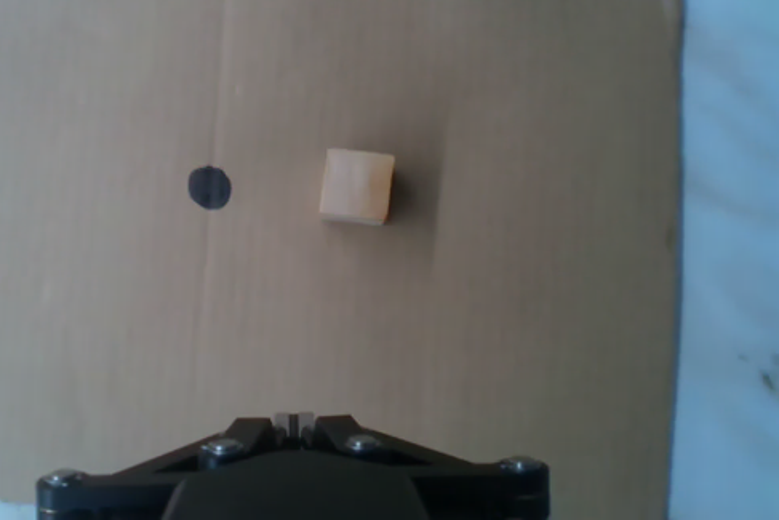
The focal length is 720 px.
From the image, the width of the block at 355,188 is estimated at 3.1 cm.
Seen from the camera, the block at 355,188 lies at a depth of 32.2 cm.
